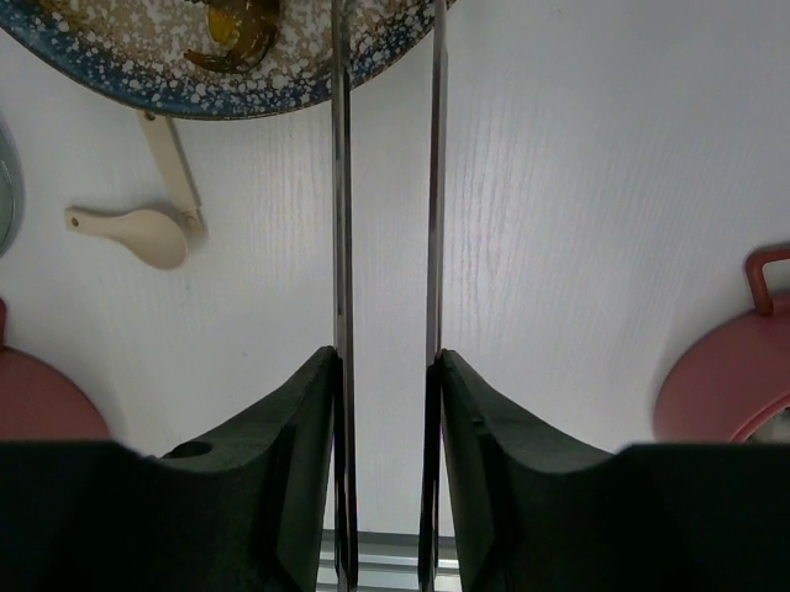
The food at pixel 248,24 sits 170 millimetres from the gripper's fingertips.
The lateral move that lines the hand up with the speckled plate at pixel 121,48 is 129 millimetres left.
Along where the gripper points, the separation between its tips and the speckled plate at pixel 121,48 is 153 millimetres.
